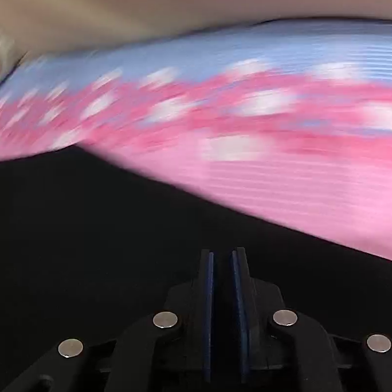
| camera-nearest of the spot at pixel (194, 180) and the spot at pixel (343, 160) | The spot at pixel (343, 160). |
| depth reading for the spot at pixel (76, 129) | 32 cm. |
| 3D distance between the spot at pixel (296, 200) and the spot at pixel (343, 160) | 5 cm. |
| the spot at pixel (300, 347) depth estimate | 6 cm. |
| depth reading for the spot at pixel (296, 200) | 19 cm. |
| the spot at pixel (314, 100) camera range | 24 cm. |
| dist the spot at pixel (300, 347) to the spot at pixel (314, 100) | 22 cm. |
